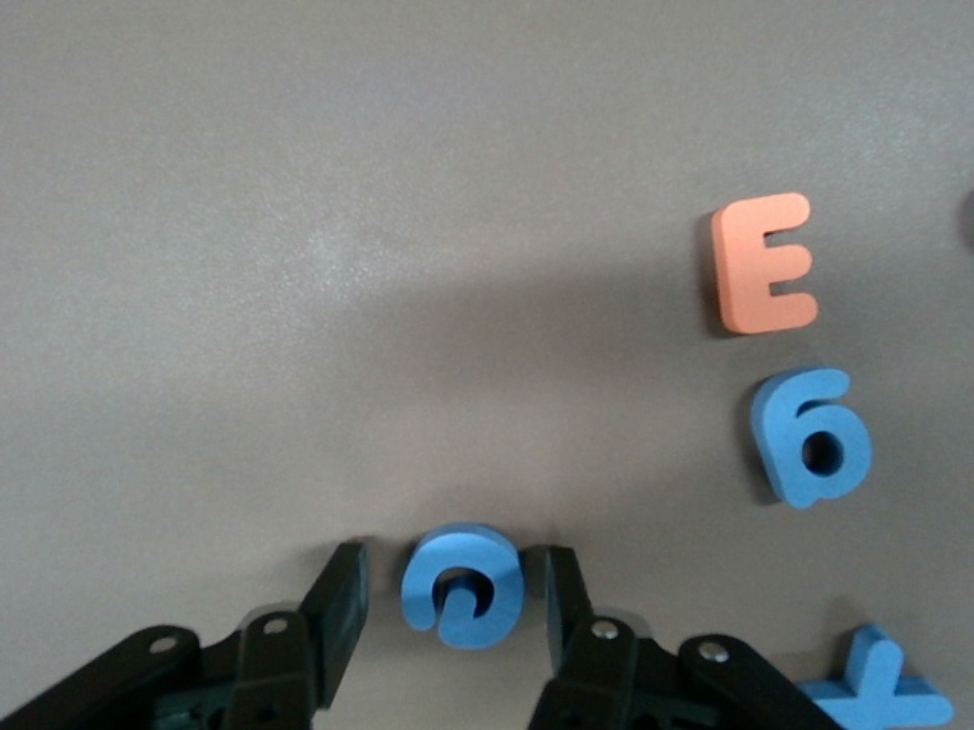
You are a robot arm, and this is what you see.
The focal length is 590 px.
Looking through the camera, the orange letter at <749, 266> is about 139 millimeters away.
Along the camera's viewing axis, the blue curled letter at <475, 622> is 152 millimeters out.
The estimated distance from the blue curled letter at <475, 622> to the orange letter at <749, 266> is 112 millimeters.
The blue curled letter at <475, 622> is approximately 31 millimeters in width.
